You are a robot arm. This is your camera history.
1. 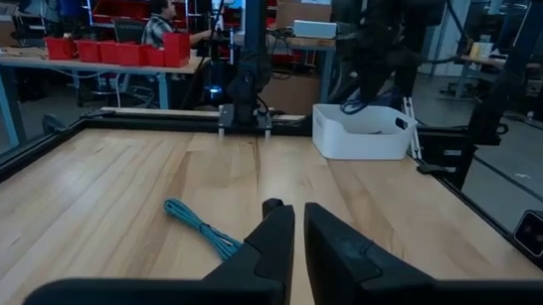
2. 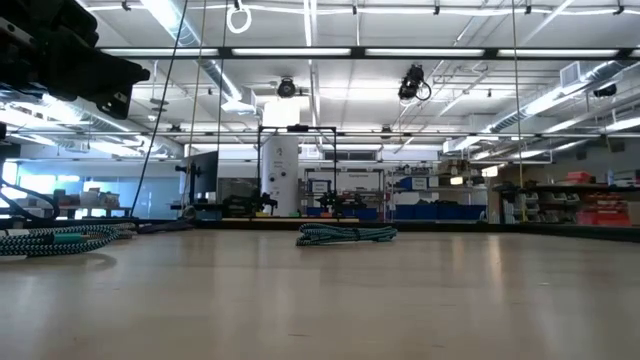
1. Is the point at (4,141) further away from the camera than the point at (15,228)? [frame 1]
yep
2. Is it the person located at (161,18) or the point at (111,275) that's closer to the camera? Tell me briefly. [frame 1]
Looks like the point at (111,275).
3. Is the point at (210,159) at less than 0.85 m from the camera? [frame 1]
yep
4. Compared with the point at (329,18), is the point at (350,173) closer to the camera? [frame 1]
yep
